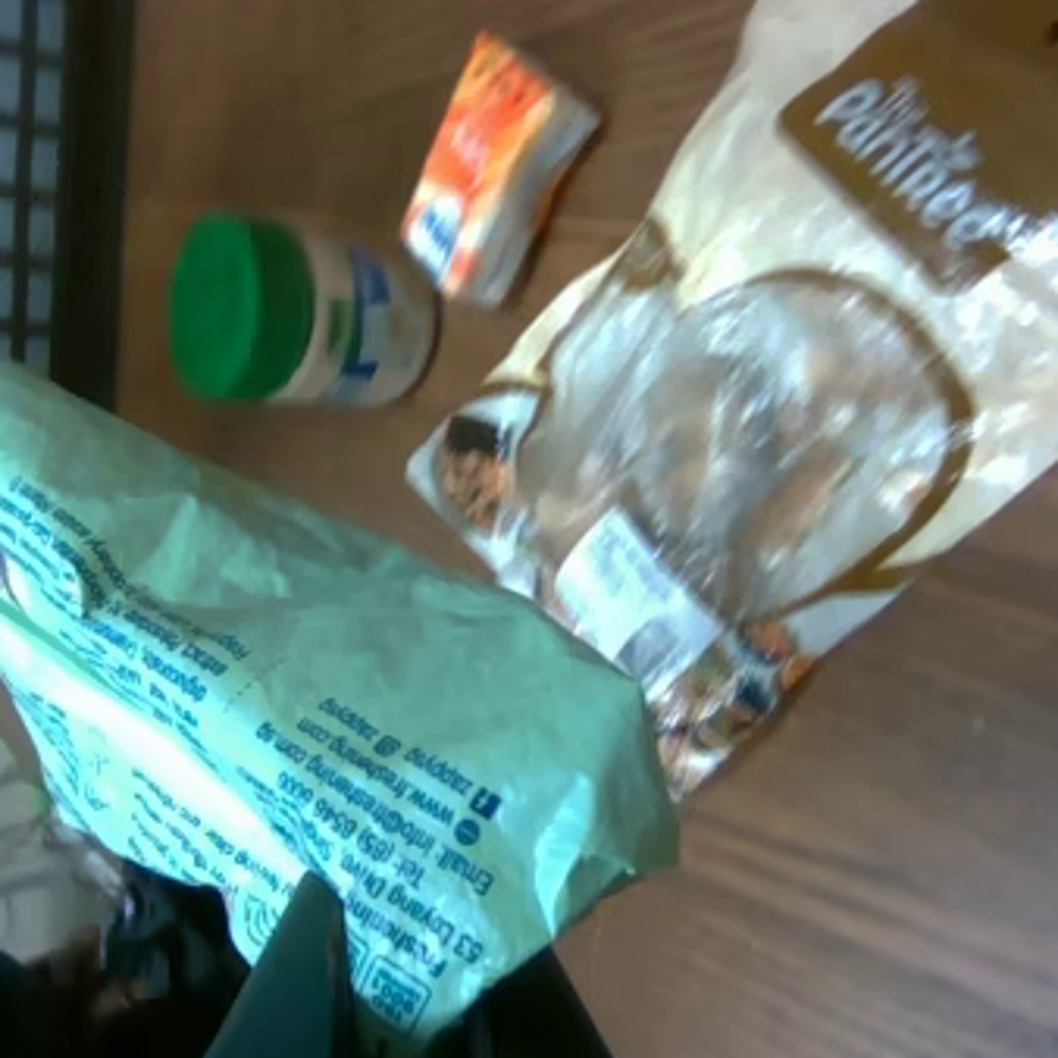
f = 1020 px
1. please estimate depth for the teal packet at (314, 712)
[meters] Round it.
0.09 meters
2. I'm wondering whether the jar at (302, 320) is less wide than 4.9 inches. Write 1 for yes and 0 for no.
1
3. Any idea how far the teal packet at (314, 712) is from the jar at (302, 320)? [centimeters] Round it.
29 centimeters
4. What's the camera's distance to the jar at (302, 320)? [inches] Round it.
14 inches
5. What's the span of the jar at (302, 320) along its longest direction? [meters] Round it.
0.10 meters
